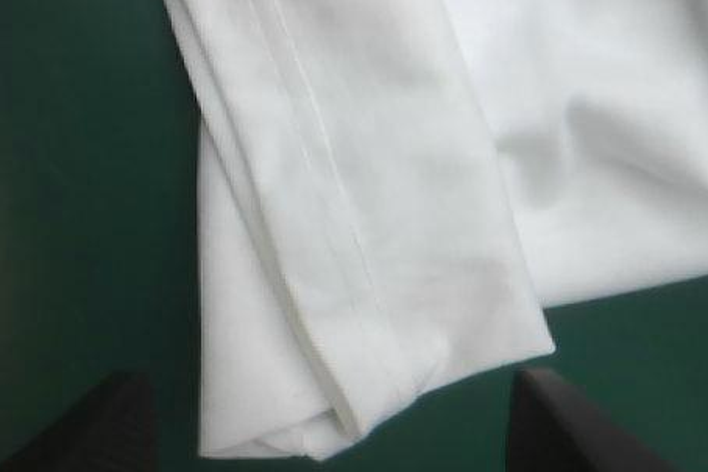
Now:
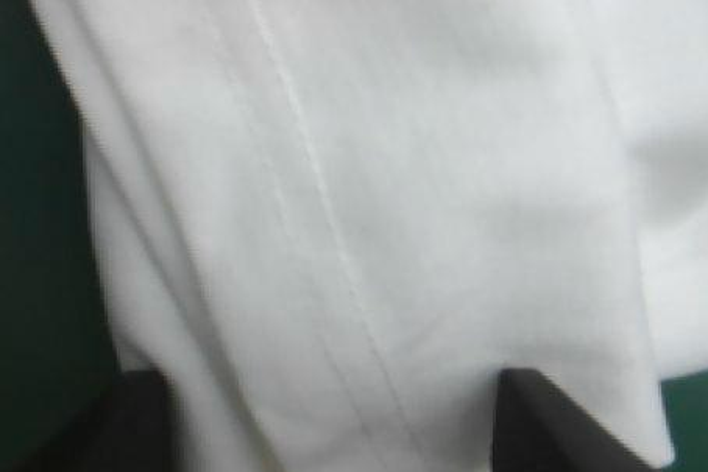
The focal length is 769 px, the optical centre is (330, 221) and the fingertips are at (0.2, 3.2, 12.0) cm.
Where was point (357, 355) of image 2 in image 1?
[347, 245]
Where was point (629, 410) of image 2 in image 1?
[517, 302]
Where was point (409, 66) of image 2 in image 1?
[373, 84]
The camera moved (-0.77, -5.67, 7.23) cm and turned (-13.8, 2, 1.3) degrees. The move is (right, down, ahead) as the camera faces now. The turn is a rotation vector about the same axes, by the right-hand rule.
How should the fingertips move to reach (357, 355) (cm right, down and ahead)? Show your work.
In image 1: (347, 245)
Lens distortion: small
With the camera's turn undone = (347, 245) rotated by (13.8, -2, -1.3) degrees = (319, 57)
Shift in y = 57 - 355 = -298 px
Pixels from centre = 57 - 221 = -164 px
Depth = (focal length × move down - pixels from centre × move ahead) / shift = (769 × (-5.67) - (-164) × 7.23) / (-298) = (-4360.23 - (-1185.72)) / (-298) = -3174.51 / (-298) = 10.7 cm
Right of the camera = (x - centre x) × depth / focal length = (357 - 330) × 10.7 / 769 = 0.4 cm
Down from the camera = (y - centre y) × depth / focal length = (355 - 221) × 10.7 / 769 = 1.9 cm
From the fingertips = (right, down, depth) - fingertips = (0.4, 1.9, 10.7) - (0.2, 3.2, 12.0) = (0.2, -1.3, -1.3) cm
Between the fingers? maybe
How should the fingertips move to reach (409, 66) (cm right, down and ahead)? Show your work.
In image 1: (373, 84)
Lens distortion: small
With the camera's turn undone = (373, 84) rotated by (13.8, -2, -1.3) degrees = (343, -120)
Shift in y = -120 - 66 = -186 px
Pixels from centre = -120 - 221 = -341 px
Depth = (focal length × move down - pixels from centre × move ahead) / shift = (769 × (-5.67) - (-341) × 7.23) / (-186) = (-4360.23 - (-2465.43)) / (-186) = -1894.8 / (-186) = 10.2 cm
Right of the camera = (x - centre x) × depth / focal length = (409 - 330) × 10.2 / 769 = 1.0 cm
Down from the camera = (y - centre y) × depth / focal length = (66 - 221) × 10.2 / 769 = -2.1 cm
From the fingertips = (right, down, depth) - fingertips = (1.0, -2.1, 10.2) - (0.2, 3.2, 12.0) = (0.8, -5.3, -1.8) cm
Between the fingers? no
